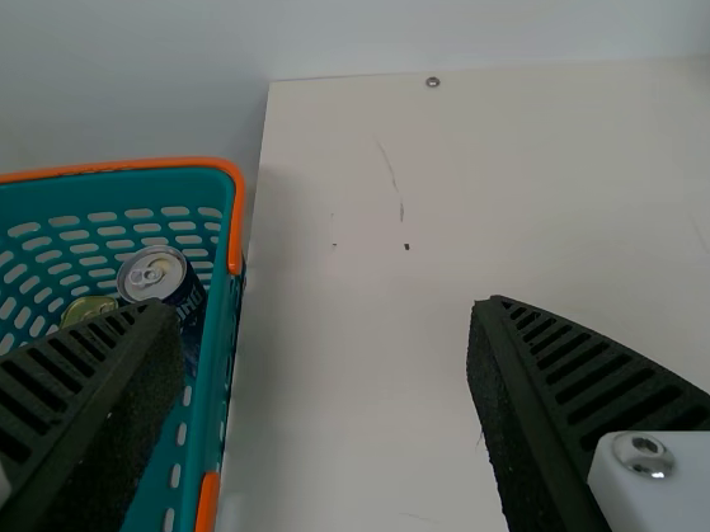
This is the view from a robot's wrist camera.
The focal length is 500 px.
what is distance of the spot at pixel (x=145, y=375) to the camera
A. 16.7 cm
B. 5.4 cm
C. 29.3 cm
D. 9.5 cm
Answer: D
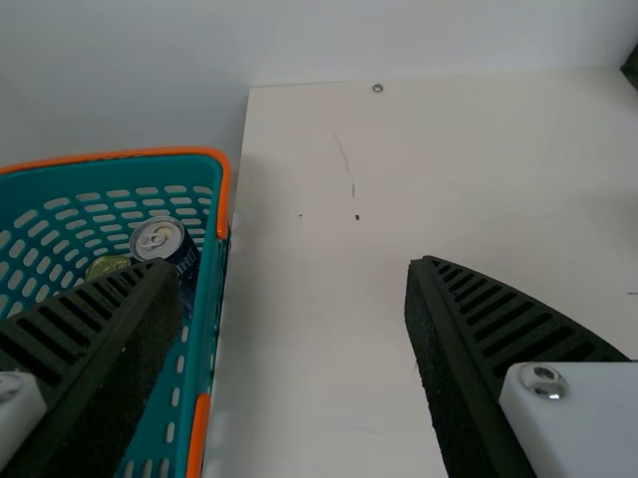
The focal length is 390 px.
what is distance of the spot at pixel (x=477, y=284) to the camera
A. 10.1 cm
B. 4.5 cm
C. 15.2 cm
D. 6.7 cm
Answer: A
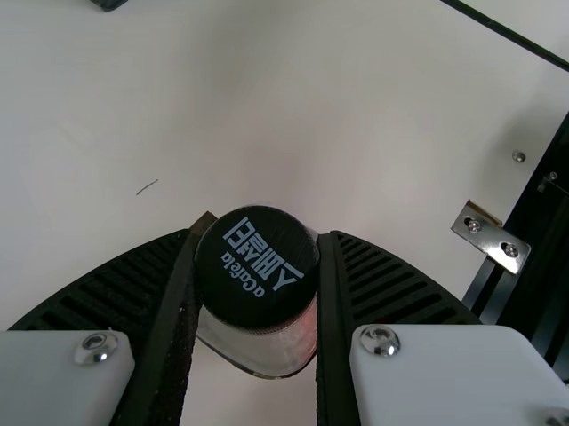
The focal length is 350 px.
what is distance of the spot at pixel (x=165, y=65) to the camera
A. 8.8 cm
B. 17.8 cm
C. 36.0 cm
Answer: C
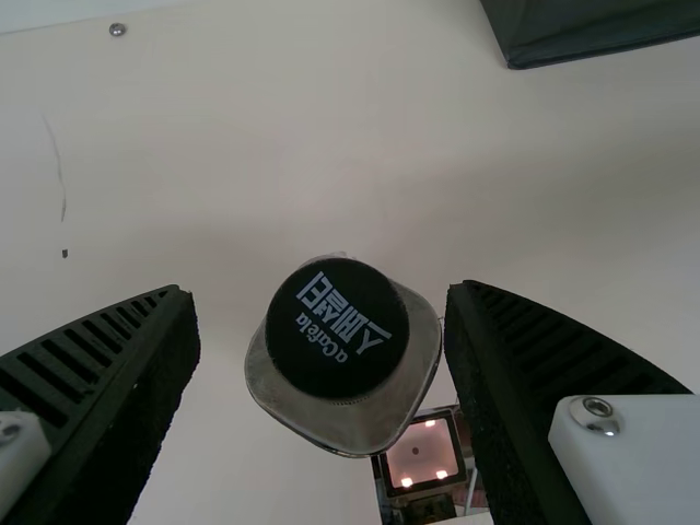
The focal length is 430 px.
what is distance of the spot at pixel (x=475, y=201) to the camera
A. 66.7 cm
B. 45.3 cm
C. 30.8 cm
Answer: C
